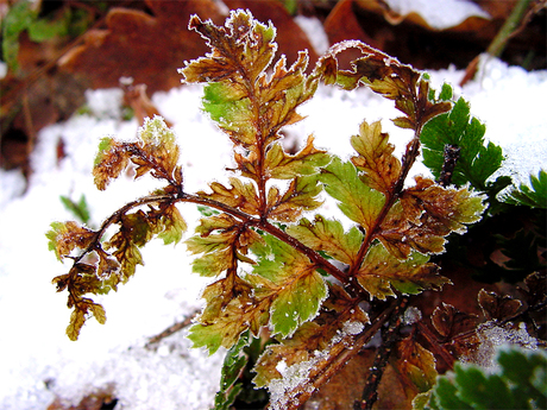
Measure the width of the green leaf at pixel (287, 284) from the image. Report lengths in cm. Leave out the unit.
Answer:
2.1
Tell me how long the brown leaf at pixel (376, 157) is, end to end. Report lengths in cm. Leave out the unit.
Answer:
2.3
